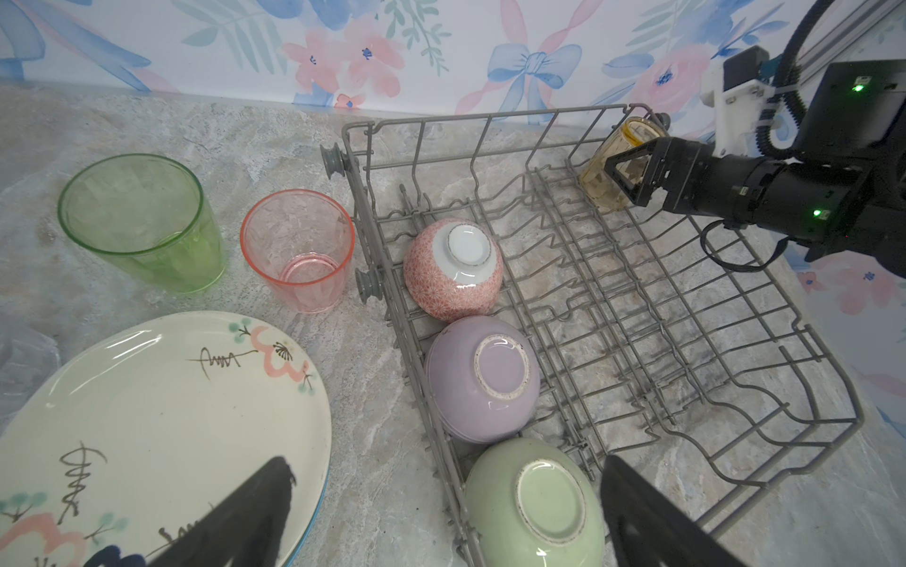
Input: Where should a highlight box go to cover the green tumbler, left or right?
Output: left
Input: To move the green tumbler farther from the middle of the picture, which way would it have to go, right or left?
Output: left
Input: If a pan meant to centre the cream floral plate located at <168, 412> went the right way but far too far, which edge of the view would the cream floral plate located at <168, 412> drift toward, right or left?
Output: right
